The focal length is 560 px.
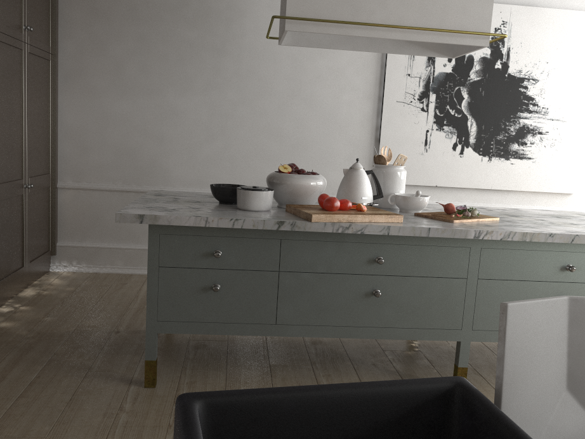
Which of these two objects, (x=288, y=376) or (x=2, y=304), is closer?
(x=288, y=376)

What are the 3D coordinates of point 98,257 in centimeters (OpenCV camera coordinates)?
(-138, 27, 400)

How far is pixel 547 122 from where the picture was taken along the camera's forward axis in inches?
163

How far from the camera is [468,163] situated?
414 centimetres

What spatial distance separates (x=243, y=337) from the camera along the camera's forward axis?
291 cm

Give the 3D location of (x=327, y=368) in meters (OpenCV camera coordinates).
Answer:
(0.16, 0.68, 2.57)

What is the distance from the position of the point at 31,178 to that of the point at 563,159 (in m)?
3.71

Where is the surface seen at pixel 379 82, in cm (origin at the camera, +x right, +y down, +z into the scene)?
(62, -98, 403)

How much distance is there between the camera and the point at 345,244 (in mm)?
2261

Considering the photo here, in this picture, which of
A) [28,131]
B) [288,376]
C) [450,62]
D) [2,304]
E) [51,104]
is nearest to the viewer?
[288,376]

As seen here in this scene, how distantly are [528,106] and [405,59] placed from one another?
0.99 metres

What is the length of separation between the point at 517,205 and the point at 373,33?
7.86 feet

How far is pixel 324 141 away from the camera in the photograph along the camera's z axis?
160 inches

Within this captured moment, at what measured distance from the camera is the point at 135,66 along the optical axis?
3.85 metres

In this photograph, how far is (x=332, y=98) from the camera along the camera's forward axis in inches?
158

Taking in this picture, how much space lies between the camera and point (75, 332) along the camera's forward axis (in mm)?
2821

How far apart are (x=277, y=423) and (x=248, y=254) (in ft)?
4.14

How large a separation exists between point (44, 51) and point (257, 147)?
4.97 feet

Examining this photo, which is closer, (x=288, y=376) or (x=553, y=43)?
(x=288, y=376)

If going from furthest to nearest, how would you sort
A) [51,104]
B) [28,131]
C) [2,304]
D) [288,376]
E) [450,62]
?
[450,62] → [51,104] → [28,131] → [2,304] → [288,376]

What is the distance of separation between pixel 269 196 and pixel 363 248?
444 millimetres

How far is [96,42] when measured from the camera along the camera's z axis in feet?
12.5

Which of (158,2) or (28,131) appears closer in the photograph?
(28,131)
